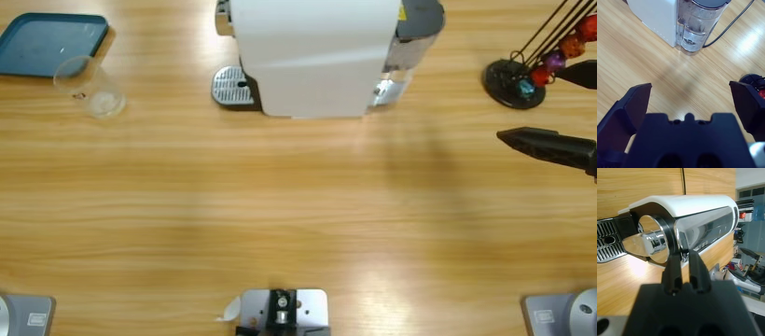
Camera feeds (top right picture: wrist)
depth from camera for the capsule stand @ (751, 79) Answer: 31.8 centimeters
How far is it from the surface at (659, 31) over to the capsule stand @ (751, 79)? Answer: 31.3 centimeters
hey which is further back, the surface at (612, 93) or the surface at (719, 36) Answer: the surface at (719, 36)
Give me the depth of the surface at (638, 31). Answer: 32.9 centimeters
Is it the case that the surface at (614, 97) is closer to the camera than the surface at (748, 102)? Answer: no
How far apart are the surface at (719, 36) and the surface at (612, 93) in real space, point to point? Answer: 36.4 centimeters
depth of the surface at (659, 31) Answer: 30.1 centimeters
